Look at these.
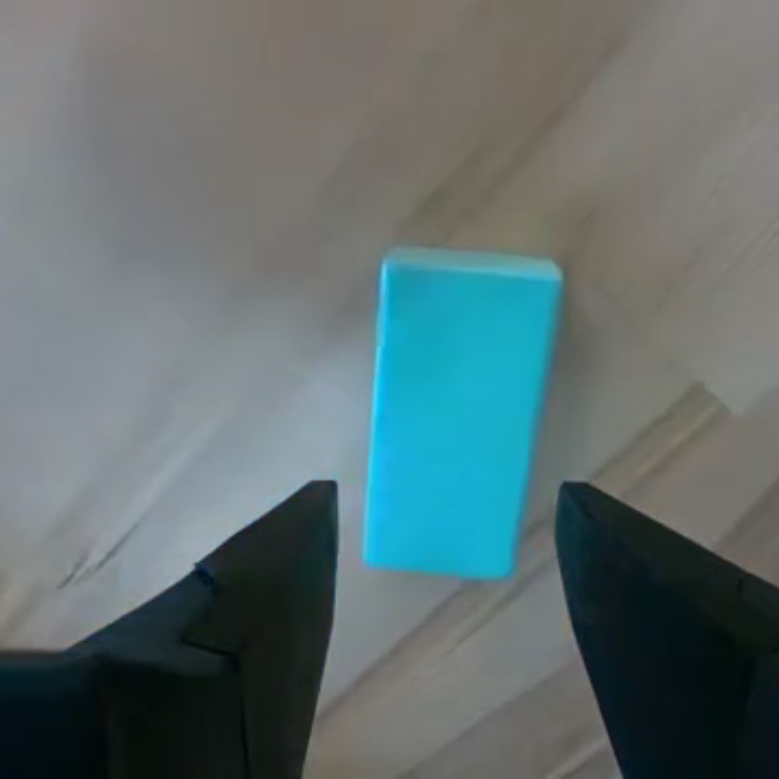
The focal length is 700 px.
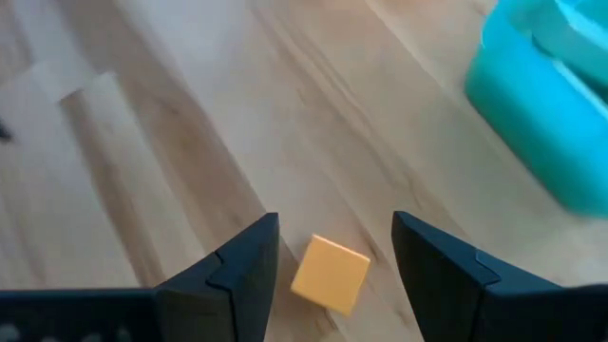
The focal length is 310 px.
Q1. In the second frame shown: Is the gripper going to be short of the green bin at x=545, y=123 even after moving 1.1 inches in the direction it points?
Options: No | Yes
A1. Yes

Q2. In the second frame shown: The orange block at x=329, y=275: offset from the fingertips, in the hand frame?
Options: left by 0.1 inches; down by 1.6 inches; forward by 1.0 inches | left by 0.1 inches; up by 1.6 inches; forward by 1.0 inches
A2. left by 0.1 inches; down by 1.6 inches; forward by 1.0 inches

